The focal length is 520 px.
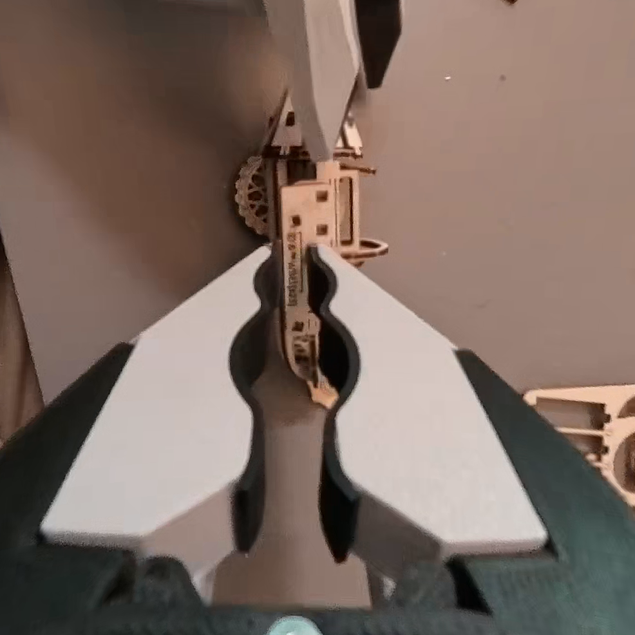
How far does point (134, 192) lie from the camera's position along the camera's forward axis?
0.191 meters

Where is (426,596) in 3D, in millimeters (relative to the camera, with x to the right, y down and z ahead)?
(12, 30, 60)

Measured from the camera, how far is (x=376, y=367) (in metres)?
0.091

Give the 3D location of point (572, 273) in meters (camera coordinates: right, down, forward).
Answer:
(0.110, -0.021, 0.231)

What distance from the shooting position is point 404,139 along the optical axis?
0.209 m

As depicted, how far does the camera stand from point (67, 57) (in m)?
0.180

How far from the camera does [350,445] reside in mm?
77

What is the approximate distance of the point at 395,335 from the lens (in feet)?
0.323

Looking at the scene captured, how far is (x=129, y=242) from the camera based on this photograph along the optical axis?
0.193 m

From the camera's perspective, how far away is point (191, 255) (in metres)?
0.198

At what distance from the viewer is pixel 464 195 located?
0.217 meters
